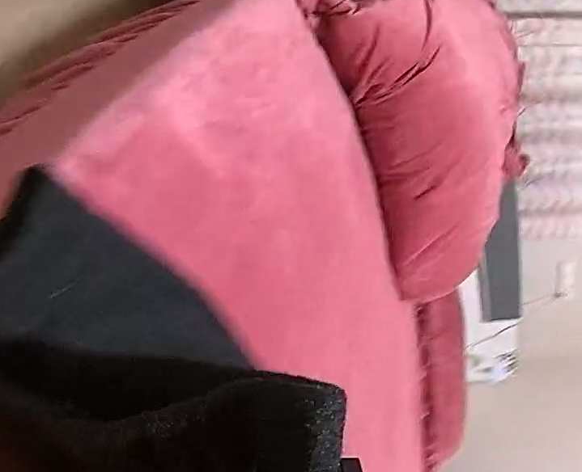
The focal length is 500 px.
The pink velvety bed cover near (167, 162) is how far from the camera? Give it in centimeters. -> 40.4 centimetres.
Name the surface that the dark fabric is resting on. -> A pink velvety bed cover
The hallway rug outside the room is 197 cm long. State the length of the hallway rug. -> 197 cm
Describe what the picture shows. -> A sideways view of a bed with a pink velvety cover and matching plump pillows, with dark fabric lying in the lower left and a pale wall and striped curtain-like cloth on the right.
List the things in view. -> Pink bed cover, pink pillows, dark fabric, pale striped cloth, grey and white box-like object, wall
